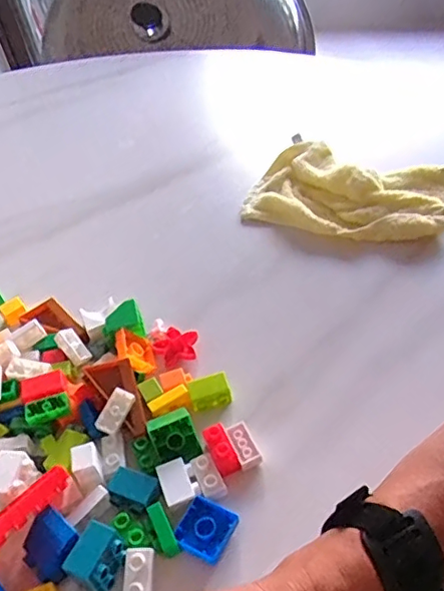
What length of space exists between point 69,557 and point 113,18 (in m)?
1.069

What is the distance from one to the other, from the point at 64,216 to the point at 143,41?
2.004 feet

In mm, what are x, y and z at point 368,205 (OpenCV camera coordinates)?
(155, -94, 588)

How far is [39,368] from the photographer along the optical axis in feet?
1.530

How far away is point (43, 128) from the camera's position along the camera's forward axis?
853mm

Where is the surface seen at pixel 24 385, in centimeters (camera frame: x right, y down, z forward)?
(-15.5, 7.1, 44.9)

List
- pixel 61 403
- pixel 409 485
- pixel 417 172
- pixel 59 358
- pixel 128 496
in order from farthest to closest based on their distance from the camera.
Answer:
pixel 417 172, pixel 59 358, pixel 61 403, pixel 128 496, pixel 409 485

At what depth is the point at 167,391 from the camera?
1.452ft

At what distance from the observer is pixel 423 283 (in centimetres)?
50.8

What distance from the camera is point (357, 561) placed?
10.49 inches

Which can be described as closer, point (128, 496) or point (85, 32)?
point (128, 496)

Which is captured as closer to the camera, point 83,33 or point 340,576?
point 340,576

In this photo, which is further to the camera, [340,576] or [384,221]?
[384,221]

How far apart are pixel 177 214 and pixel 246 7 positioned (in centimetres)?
71.2

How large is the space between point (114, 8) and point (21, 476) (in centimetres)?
101.1

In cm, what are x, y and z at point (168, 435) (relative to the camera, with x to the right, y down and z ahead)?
(-3.8, 10.1, 40.6)

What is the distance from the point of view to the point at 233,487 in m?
0.386

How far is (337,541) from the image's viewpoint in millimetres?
282

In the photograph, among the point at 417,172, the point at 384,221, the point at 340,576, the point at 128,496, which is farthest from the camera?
the point at 417,172

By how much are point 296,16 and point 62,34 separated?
19.43 inches

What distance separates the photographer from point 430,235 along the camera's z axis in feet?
1.789

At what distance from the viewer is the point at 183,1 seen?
44.54 inches

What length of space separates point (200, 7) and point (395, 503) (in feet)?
3.573
